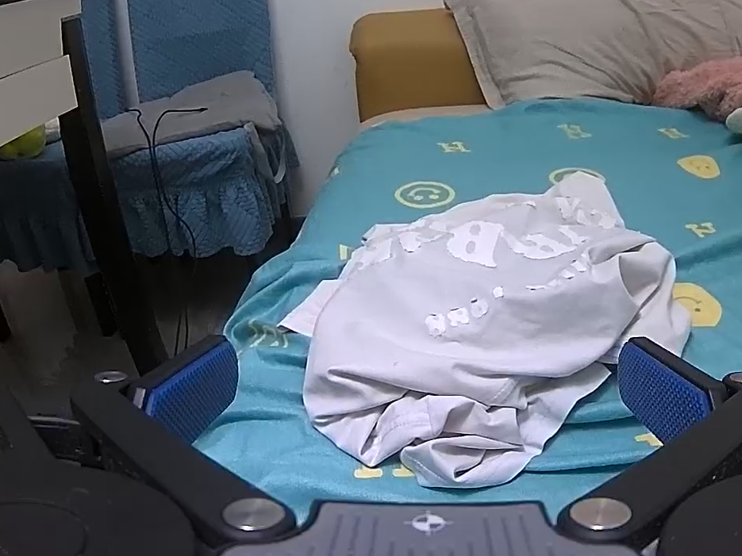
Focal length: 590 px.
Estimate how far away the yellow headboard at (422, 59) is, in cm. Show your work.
Actual size ≈ 23.7 cm
Endpoints: (355, 69), (467, 54)
Size in pixels = √((467 − 355)² + (69 − 54)²) = 113 px
Depth = focal length × actual size / size in pixels = 590 × 23.7 / 113 = 123.7 cm
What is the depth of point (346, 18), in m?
1.309
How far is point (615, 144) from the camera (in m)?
0.886
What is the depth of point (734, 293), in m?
0.490
